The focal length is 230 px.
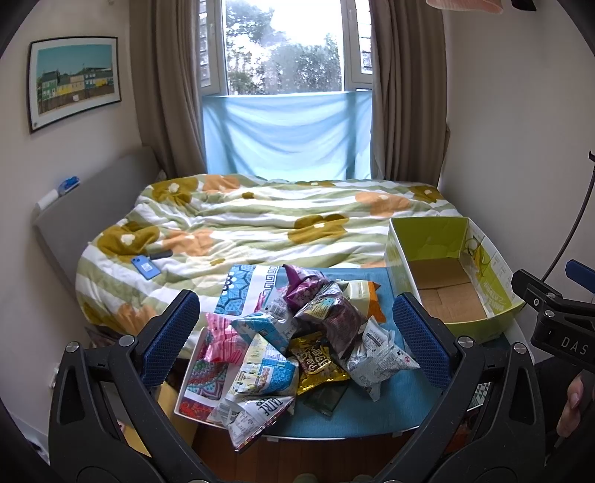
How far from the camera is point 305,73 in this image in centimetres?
132.3

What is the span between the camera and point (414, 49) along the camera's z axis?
3.187 feet

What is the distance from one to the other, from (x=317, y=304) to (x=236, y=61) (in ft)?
5.489

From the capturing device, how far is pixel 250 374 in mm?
269

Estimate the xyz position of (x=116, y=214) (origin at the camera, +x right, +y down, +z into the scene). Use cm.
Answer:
(-96.9, -6.8, 94.8)

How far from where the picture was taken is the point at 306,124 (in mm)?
1445

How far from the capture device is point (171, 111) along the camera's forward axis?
1.233 m

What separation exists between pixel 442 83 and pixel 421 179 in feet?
2.319

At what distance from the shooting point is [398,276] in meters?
0.432

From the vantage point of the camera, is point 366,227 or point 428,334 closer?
point 428,334

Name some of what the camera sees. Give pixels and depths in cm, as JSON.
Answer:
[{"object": "blue phone", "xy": [145, 266], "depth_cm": 77.9}, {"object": "patterned flat box", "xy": [207, 372], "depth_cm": 32.8}, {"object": "flowered duvet", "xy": [283, 227], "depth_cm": 104.4}, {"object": "blue cloth", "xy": [394, 408], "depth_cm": 25.5}]

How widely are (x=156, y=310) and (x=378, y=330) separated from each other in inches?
28.61

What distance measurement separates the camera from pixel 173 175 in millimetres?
1471

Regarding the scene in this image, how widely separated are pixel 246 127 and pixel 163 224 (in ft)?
2.903

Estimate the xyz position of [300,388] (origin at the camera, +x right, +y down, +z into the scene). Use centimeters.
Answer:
(0.6, 25.0, 29.2)

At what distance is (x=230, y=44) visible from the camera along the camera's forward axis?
4.011 feet

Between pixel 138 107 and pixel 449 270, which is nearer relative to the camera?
pixel 449 270

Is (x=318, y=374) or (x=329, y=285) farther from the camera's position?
(x=329, y=285)
